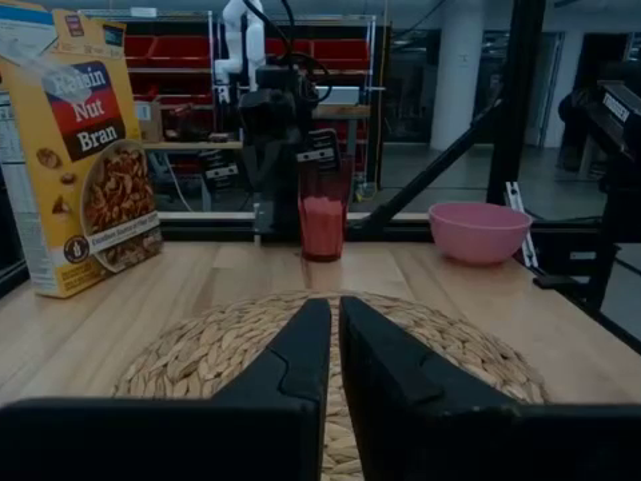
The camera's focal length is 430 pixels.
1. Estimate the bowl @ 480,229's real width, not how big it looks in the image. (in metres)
~0.131 m
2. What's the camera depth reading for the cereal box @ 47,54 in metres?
~0.490 m
